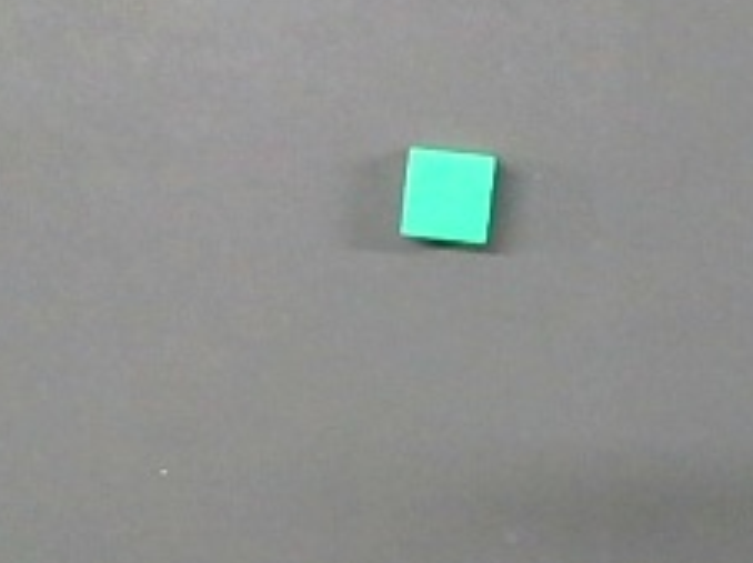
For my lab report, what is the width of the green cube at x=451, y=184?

35 millimetres.

